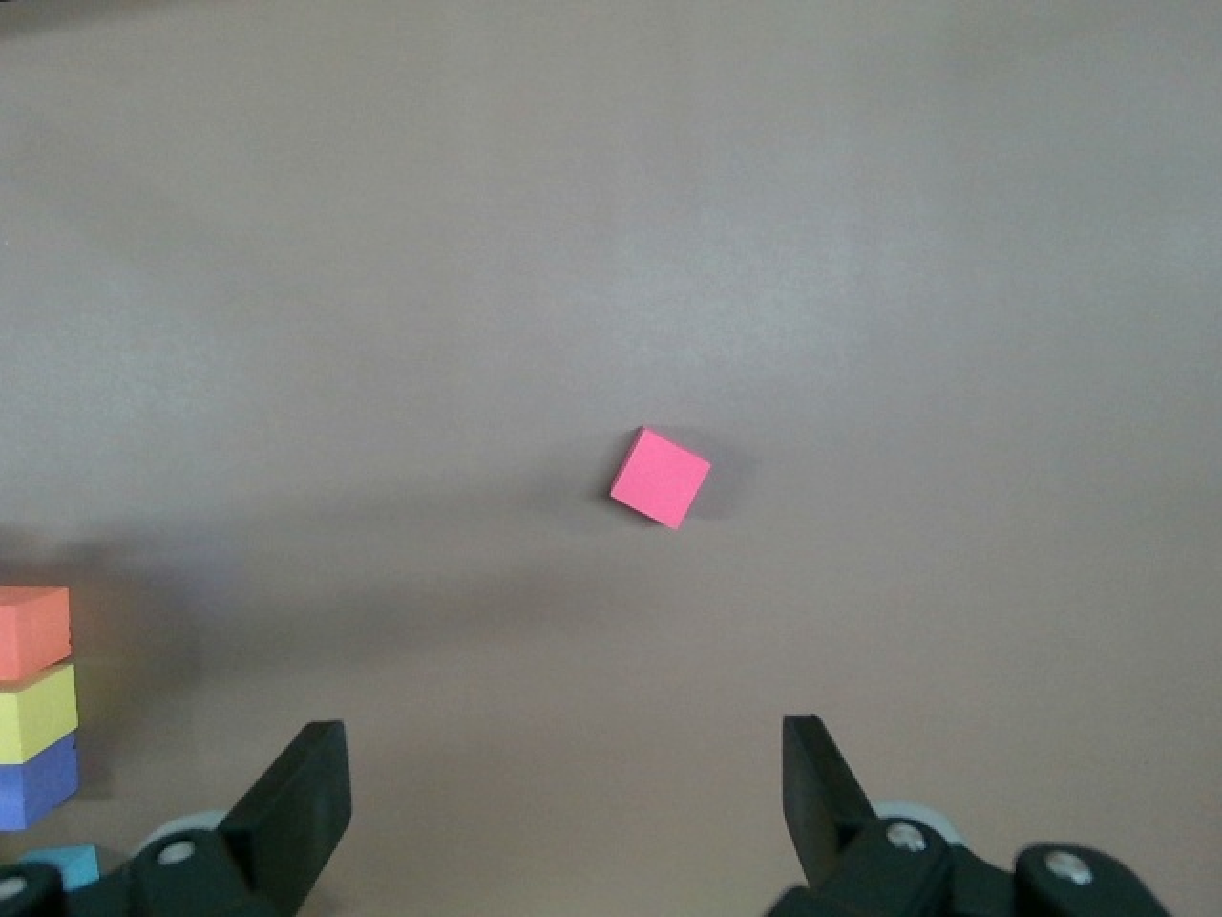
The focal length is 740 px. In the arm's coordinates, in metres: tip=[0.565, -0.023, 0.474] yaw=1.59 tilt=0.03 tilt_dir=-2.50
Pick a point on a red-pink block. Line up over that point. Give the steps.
Red-pink block: at (659, 478)
Where the gripper would land: (607, 480)
Offset right in the picture ~ 0.042 m
Offset up in the picture ~ 0.008 m
Picture right, in the arm's axes = (cos(yaw), sin(yaw)) = (cos(1.59), sin(1.59)) = (-0.019, 1.000)
Picture up, in the arm's axes = (-sin(yaw), cos(yaw)) = (-1.000, -0.019)
Move = offset right * picture right + offset up * picture up = 0.042 * (-0.019, 1.000) + 0.008 * (-1.000, -0.019) = (-0.009, 0.042) m
Target = tip + move = (0.565, -0.023) + (-0.009, 0.042) = (0.556, 0.019) m
Length of the move = sqrt((-0.009)**2 + 0.042**2) = 0.043 m
Lined up to begin with (within 0.02 m)? 0.043 >= 0.02, so no
